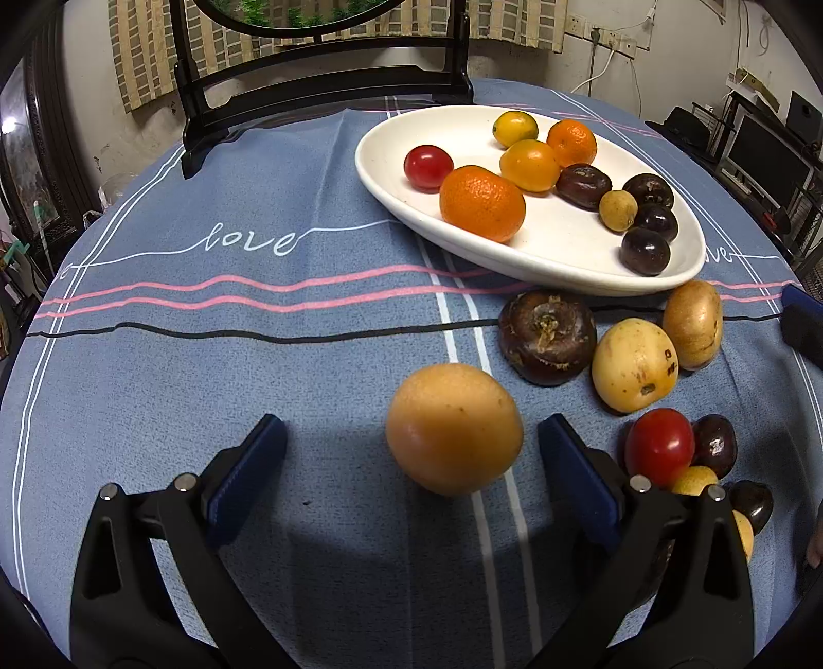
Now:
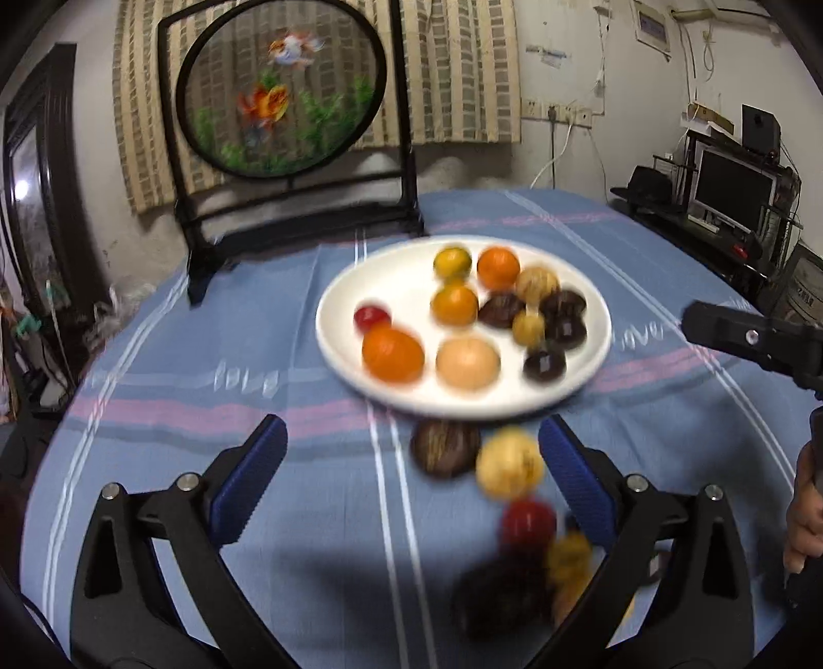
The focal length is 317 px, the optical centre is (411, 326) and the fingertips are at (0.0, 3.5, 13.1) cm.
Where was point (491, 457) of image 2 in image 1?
[622, 347]
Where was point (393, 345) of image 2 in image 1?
[485, 183]
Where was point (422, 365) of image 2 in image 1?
[522, 215]
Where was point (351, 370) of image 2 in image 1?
[419, 210]
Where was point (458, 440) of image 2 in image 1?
[575, 320]
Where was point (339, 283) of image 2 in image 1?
[382, 129]
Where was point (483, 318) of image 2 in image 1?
[562, 191]
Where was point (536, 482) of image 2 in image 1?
[670, 388]
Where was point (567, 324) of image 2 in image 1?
[659, 214]
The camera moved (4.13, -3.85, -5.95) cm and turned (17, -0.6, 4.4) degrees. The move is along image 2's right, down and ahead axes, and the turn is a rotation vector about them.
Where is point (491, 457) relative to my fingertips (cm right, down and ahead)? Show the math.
Match in image 1: (622, 347)
Lens distortion: too large to triangulate
Depth by eye ≈ 15.1 cm
Right of the camera ≈ 4.2 cm
Down from the camera ≈ 6.8 cm
Offset = (right, down, depth) - fingertips = (4.2, 6.8, 15.1) - (0.0, 3.5, 13.1) = (4.2, 3.3, 2.0) cm
Between the fingers? no
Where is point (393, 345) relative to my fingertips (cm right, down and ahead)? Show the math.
Match in image 1: (485, 183)
Lens distortion: small
Corrected for the turn = (485, 183) rotated by (-17, 0.6, -4.4) degrees = (475, 280)
Shift in x = 475 - 393 = 82 px
Pixels from centre = 475 - 411 = 64 px
Depth = (focal length × move right - pixels from centre × move ahead) / shift = (317 × 4.13 - 64 × (-5.95)) / 82 = (1309.21 - (-380.8)) / 82 = 1690.01 / 82 = 20.6 cm
Right of the camera = (x - centre x) × depth / focal length = (393 - 411) × 20.6 / 317 = -1.2 cm
Down from the camera = (y - centre y) × depth / focal length = (345 - 326) × 20.6 / 317 = 1.2 cm
Offset = (right, down, depth) - fingertips = (-1.2, 1.2, 20.6) - (0.0, 3.5, 13.1) = (-1.2, -2.3, 7.5) cm
Between the fingers? no
